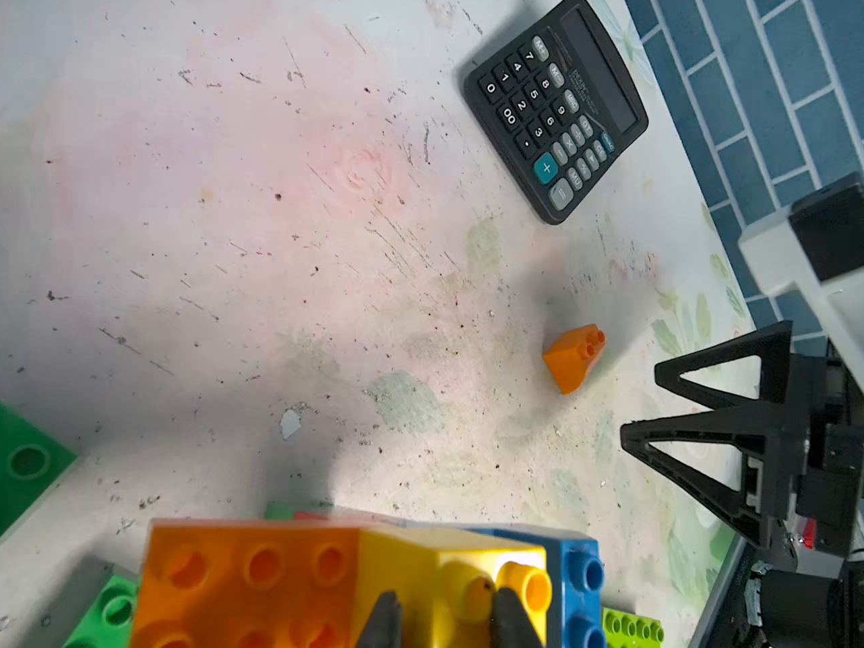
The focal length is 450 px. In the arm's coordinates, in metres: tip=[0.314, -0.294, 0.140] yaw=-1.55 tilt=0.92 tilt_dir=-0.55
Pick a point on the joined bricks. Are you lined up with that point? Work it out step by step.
Joined bricks: pixel (346, 572)
Where the gripper would land if it went straight down: (446, 597)
Offset right in the image ≈ -0.012 m
Offset up in the image ≈ 0.002 m
Image right, in the arm's axes = (cos(yaw), sin(yaw)) = (cos(-1.55), sin(-1.55)) = (0.021, -1.000)
Image up, in the arm's axes = (-sin(yaw), cos(yaw)) = (1.000, 0.021)
Move = offset right * image right + offset up * image up = -0.012 * (0.021, -1.000) + 0.002 * (1.000, 0.021) = (0.002, 0.012) m
Goal = tip + move = (0.314, -0.294) + (0.002, 0.012) = (0.316, -0.282) m
Length of the move = sqrt(0.002^2 + 0.012^2) = 0.012 m
Lined up (within 0.02 m)? 0.012 < 0.02, so yes
